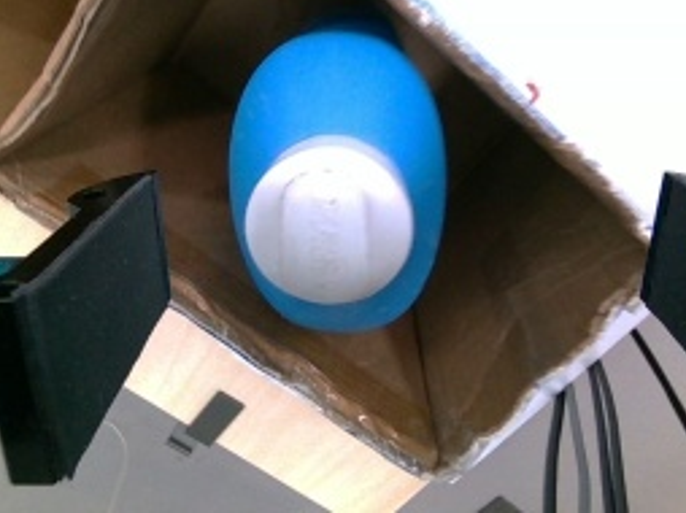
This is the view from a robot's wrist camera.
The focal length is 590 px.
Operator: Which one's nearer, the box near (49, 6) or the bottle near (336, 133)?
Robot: The bottle
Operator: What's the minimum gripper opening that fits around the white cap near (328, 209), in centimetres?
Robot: 3.3 centimetres
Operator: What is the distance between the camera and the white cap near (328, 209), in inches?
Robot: 4.3 inches
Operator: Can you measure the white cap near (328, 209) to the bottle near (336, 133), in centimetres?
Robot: 1.8 centimetres
